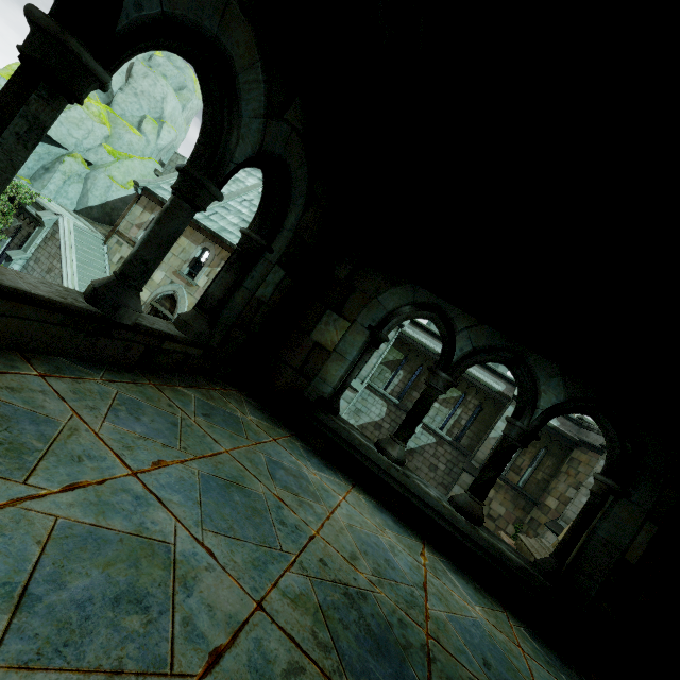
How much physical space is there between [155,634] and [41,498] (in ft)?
2.16

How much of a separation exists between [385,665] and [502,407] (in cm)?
1847

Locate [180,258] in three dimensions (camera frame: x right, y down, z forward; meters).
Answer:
(-8.69, -4.42, 18.48)

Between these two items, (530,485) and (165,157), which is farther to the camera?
(165,157)

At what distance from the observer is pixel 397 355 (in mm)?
19641

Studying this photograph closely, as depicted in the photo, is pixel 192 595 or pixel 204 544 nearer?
pixel 192 595

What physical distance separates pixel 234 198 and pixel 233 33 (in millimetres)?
20398

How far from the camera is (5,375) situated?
69.7 inches

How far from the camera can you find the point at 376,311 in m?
4.10

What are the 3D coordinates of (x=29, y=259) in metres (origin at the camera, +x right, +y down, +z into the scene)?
(-15.75, -4.07, 17.23)

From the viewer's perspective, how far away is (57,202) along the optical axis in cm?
2150

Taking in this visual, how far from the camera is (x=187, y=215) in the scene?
8.23 feet

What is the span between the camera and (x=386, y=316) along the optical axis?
4.05 m

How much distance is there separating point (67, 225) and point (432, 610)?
22430 mm

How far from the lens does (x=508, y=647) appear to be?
253 cm

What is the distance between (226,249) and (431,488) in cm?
1674

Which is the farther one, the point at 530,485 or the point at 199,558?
the point at 530,485

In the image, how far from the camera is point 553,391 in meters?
3.52

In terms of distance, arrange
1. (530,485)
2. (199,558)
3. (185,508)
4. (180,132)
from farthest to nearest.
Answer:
(180,132) → (530,485) → (185,508) → (199,558)

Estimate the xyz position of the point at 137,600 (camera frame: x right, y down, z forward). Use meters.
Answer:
(-0.69, 0.89, 1.17)

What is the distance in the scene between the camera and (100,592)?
1115 mm

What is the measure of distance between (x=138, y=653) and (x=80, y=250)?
73.3ft

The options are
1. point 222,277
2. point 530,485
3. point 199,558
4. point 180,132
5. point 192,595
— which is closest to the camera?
point 192,595
